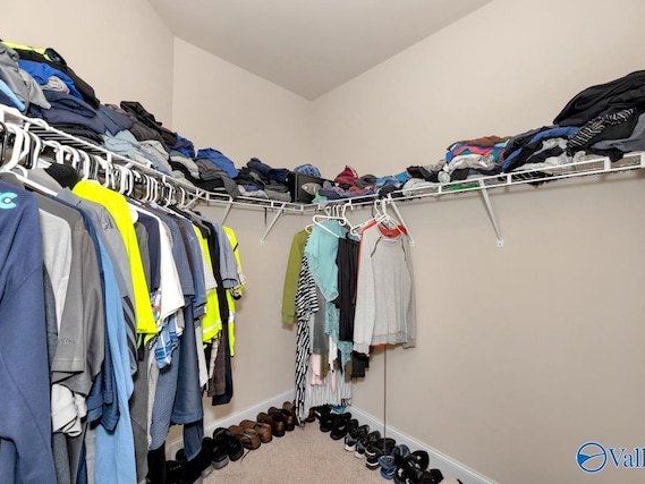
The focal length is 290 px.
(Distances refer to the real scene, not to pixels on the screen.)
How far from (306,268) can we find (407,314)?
2.39ft

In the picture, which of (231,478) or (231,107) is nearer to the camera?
(231,478)

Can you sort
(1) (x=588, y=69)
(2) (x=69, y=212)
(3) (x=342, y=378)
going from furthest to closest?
(3) (x=342, y=378) → (1) (x=588, y=69) → (2) (x=69, y=212)

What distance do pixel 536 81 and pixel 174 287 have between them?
1944 millimetres

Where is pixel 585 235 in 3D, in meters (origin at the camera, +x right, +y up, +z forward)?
(1.23, 0.03, 1.33)

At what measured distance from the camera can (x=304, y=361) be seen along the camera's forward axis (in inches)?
81.0

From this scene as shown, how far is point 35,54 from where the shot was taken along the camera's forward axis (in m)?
1.01

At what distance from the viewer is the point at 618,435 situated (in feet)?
4.03

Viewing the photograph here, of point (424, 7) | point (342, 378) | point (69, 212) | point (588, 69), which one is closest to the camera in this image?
point (69, 212)

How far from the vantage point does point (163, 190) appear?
1509 mm

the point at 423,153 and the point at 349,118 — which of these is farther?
the point at 349,118

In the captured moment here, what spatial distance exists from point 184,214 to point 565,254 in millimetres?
1833

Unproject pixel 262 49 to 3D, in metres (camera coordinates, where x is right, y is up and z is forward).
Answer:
(-0.45, 1.45, 2.22)

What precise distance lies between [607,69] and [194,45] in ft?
8.24

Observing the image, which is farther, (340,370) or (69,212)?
(340,370)

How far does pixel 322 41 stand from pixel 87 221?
2.03 meters

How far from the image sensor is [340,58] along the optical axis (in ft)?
7.44

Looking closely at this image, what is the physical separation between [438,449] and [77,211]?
2.23 meters

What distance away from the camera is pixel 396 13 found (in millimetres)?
1812

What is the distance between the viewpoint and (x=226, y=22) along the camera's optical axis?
1958 millimetres

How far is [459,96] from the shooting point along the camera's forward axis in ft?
5.95

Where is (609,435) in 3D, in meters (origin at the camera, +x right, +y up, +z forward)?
(1.26, -0.85, 1.25)

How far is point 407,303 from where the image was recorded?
189 cm
